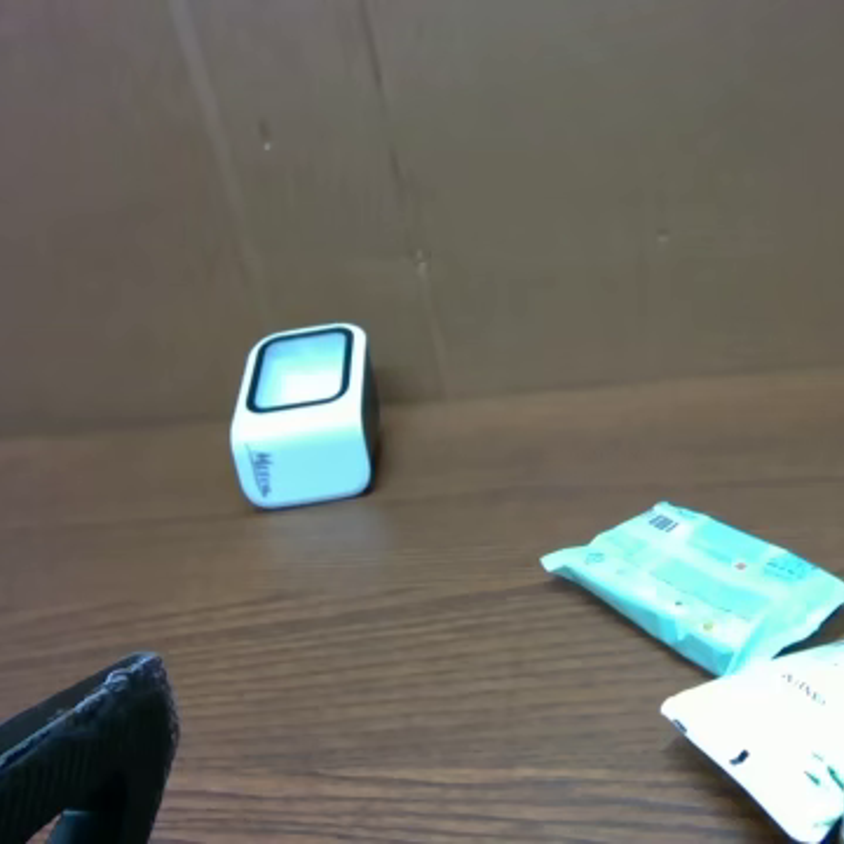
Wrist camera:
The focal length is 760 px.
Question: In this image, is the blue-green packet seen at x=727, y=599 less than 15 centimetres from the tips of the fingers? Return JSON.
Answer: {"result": false}

